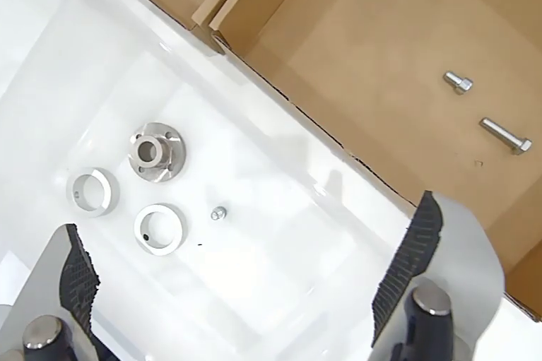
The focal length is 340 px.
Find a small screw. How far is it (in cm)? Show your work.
Pixel: (519, 144)
Edge pixels: (482, 126), (528, 150)
Span in pixels = sqrt((528 - 482)**2 + (150 - 126)**2) = 52 px
Real span ~ 3.9 cm
Distance = focal length * real span / span in pixels = 340 * 3.9 / 52 = 25.5 cm
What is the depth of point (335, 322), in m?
0.321
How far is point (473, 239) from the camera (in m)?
0.090
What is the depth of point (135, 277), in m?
0.353
